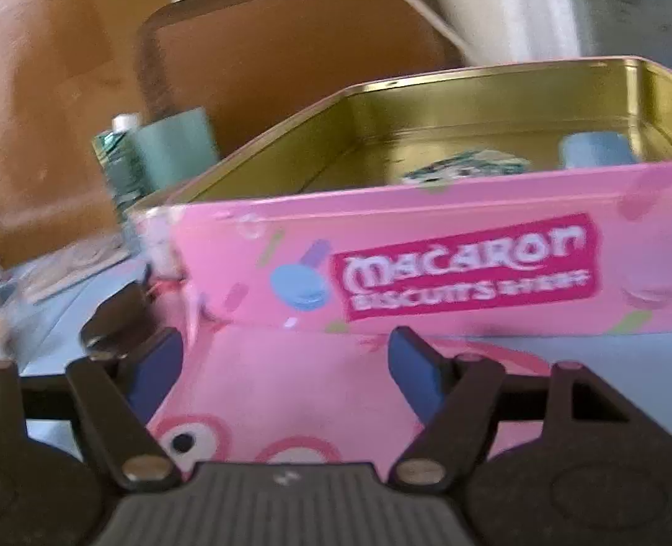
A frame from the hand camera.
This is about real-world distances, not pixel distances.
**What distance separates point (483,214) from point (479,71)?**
approx. 305 mm

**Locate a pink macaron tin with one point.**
(481,261)

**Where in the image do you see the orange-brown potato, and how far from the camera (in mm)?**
There isn't an orange-brown potato in this view.

